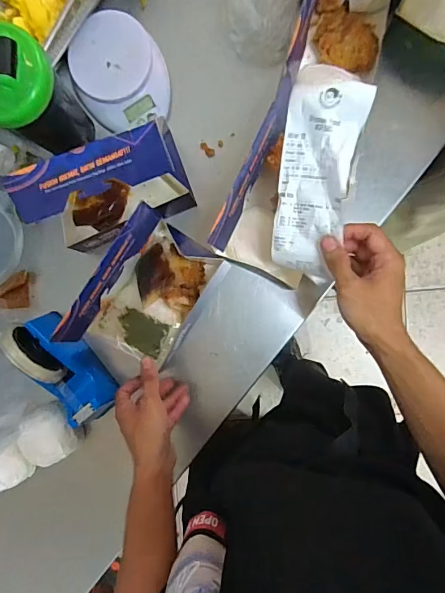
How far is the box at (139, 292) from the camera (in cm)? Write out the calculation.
Opposite edges: (186, 236), (101, 363)
True span ≈ 18.5 cm
Apparent span = √((186 - 101)² + (363 - 236)²) = 153 px
Focal length ≈ 420 px
Distance = focal length × true span / apparent span = 420 × 18.5 / 153 = 50.8 cm
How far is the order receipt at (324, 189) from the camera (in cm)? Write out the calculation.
Opposite edges: (338, 81), (291, 268)
True span ≈ 19.8 cm
Apparent span = √((338 - 291)² + (268 - 81)²) = 193 px
Distance = focal length × true span / apparent span = 420 × 19.8 / 193 = 43.1 cm
